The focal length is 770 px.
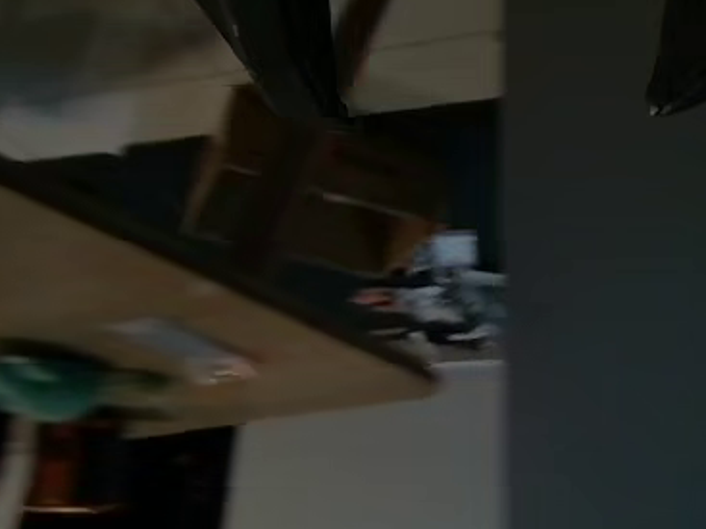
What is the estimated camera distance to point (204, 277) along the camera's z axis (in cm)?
49.6

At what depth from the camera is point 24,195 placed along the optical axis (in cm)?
41.1

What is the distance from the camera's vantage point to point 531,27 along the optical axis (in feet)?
2.798

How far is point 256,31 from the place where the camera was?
82mm

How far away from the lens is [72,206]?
43.0 centimetres

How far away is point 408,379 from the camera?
695mm

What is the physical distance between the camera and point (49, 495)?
0.824 m

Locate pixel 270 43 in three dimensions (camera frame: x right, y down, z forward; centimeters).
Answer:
(-0.9, -2.4, 8.3)

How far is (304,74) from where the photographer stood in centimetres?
8.9

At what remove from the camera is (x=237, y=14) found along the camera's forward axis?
0.079 m
